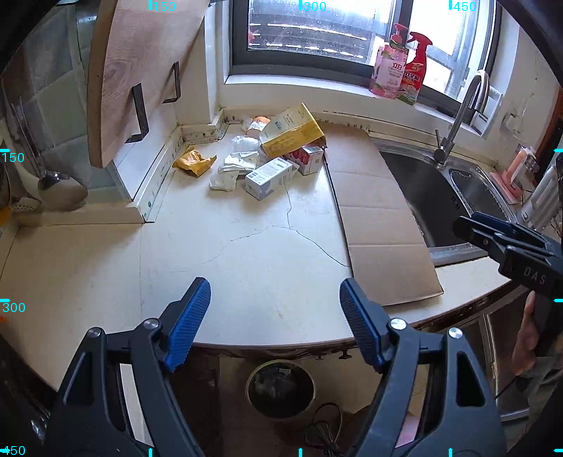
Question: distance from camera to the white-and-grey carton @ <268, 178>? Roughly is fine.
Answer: about 361 mm

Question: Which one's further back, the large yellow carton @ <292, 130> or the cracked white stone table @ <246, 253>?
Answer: the large yellow carton

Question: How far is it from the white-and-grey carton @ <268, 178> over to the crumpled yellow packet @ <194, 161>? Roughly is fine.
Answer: about 176 mm

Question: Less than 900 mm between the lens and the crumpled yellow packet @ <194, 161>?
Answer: yes

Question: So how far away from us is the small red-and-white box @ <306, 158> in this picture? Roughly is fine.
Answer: about 402 mm

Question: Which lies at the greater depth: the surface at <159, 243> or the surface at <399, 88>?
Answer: the surface at <399, 88>

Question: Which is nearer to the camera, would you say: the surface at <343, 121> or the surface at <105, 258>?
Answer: the surface at <105, 258>

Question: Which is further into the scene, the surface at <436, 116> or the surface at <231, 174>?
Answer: the surface at <436, 116>

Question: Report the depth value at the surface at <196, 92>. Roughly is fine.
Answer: about 411 mm

